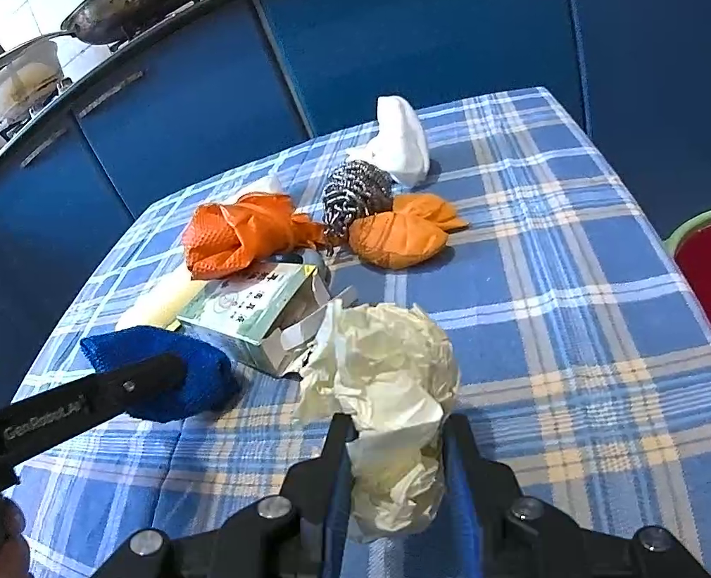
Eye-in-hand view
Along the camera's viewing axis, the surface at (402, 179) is 31.0 centimetres out.
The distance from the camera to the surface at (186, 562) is 6.6 centimetres.
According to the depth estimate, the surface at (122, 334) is 19.9 centimetres from the camera.
